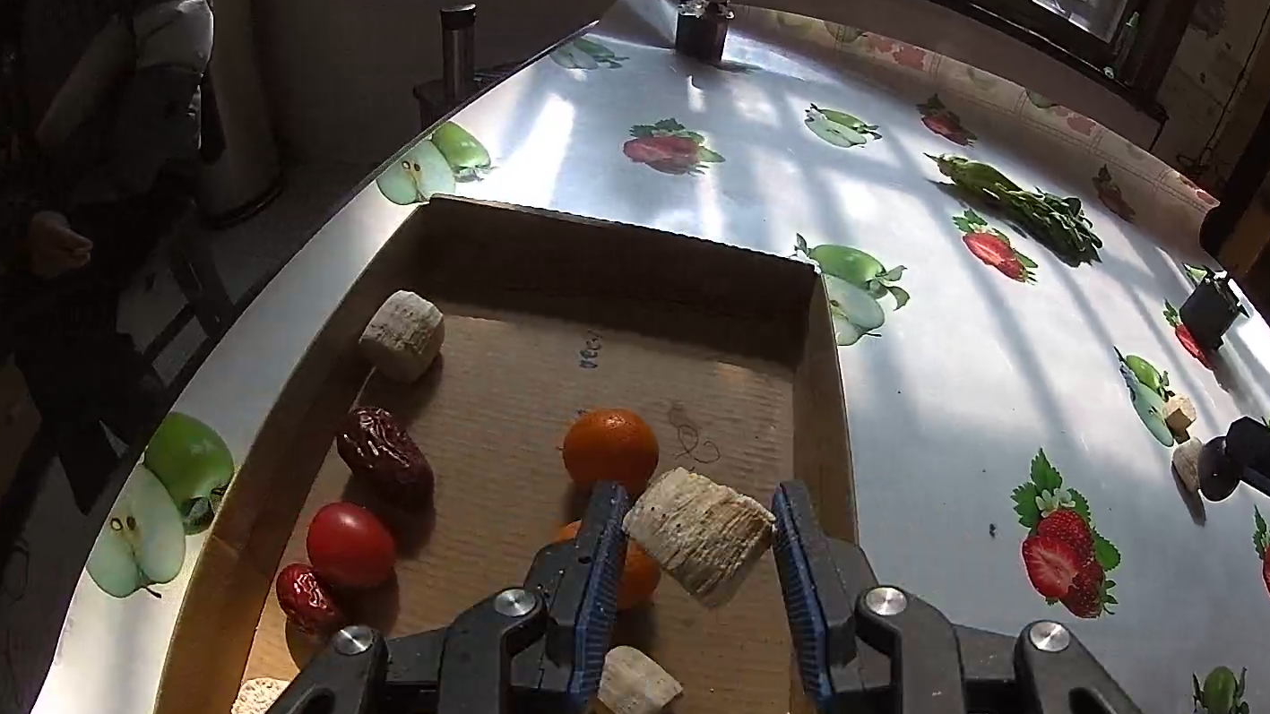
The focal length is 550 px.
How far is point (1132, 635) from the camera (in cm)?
18.3
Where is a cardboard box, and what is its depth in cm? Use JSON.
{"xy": [818, 393], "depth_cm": 22.4}
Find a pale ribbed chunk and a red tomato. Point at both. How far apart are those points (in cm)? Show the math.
Pale ribbed chunk: pixel (699, 535), depth ≈ 10.0 cm
Red tomato: pixel (350, 543), depth ≈ 14.2 cm
Offset in the image plane ≈ 11.4 cm
Depth offset = 14.2 - 10.0 = 4.2 cm
Distance = √(offset in the image plane² + depth offset²) = √(11.4² + 4.2²) = 12.1 cm
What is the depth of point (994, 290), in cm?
34.5
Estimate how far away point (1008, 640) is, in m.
0.069
